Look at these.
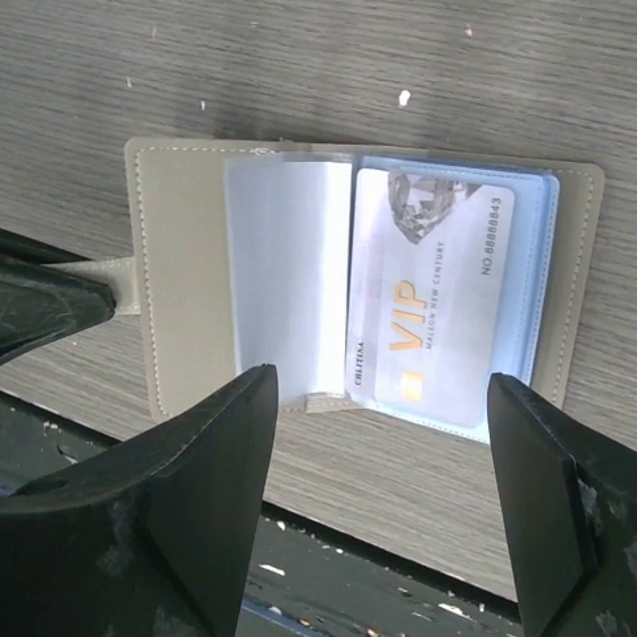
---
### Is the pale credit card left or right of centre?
Right.

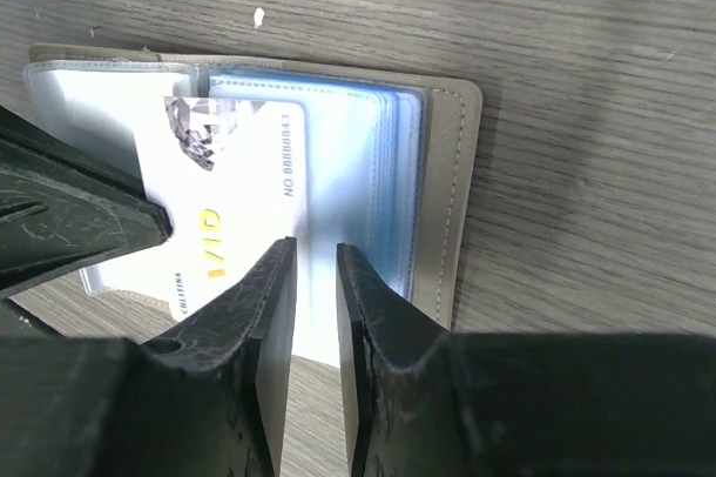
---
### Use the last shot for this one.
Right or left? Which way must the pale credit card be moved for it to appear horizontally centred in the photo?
Right.

